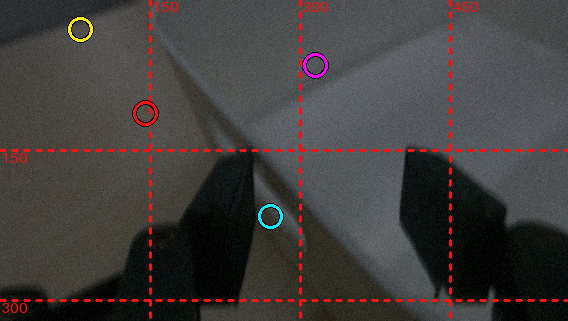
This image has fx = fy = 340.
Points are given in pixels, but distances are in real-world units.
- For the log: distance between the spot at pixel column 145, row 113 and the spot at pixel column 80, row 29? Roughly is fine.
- I get 157 millimeters.
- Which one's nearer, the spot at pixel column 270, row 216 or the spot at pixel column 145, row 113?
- The nearer one is the spot at pixel column 270, row 216.
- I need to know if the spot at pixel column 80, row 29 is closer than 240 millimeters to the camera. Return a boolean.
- False
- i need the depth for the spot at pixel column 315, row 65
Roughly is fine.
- Maybe 243 millimeters.
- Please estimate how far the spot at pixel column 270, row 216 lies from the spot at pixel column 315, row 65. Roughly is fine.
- I'd say 139 millimeters.
